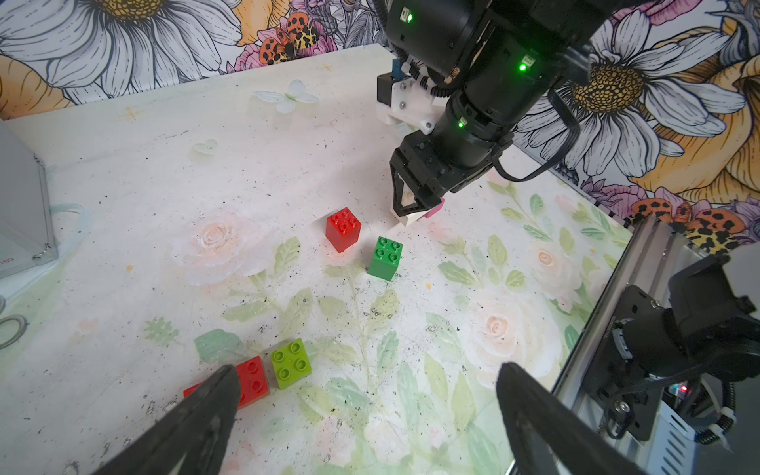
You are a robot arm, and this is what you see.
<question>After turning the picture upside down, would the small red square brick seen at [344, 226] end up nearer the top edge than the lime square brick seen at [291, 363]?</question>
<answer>no</answer>
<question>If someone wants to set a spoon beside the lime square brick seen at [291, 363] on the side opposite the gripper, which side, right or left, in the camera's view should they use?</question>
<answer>left</answer>
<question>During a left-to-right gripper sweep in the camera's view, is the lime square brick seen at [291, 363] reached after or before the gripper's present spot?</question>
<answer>before</answer>
